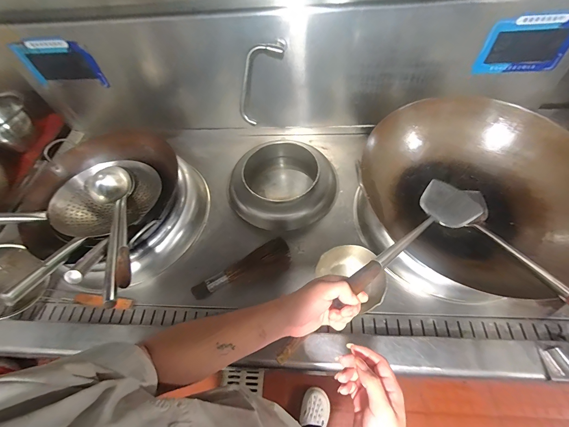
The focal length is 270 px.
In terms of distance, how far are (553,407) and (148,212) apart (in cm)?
192.6

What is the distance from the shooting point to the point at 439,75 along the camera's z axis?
35.79 inches

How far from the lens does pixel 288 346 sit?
0.633 meters

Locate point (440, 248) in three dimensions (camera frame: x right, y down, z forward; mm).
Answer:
(434, 97, 765)

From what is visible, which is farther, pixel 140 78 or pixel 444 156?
pixel 140 78

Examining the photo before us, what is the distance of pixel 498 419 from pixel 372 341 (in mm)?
1097

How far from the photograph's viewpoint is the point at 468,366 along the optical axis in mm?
615

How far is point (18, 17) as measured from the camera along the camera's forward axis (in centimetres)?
96.8

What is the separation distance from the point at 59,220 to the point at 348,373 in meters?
0.889

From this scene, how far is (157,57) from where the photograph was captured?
41.82 inches

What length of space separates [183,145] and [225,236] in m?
0.456

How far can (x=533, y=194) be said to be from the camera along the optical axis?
77.4 cm

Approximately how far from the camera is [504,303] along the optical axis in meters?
0.746

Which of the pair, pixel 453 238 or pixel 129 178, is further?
pixel 129 178

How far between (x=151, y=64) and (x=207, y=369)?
3.717 ft

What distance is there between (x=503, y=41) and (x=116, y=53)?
126.0cm

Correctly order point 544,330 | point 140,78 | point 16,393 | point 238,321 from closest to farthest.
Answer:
point 16,393 < point 238,321 < point 544,330 < point 140,78

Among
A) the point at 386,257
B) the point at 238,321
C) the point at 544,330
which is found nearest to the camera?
the point at 238,321

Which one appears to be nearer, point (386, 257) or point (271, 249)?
point (386, 257)

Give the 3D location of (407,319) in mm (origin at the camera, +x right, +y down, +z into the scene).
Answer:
(327, 281, 729)

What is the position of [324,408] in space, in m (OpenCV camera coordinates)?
(0.179, 0.872, 1.226)

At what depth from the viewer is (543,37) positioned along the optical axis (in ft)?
2.672

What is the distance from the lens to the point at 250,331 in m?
0.391
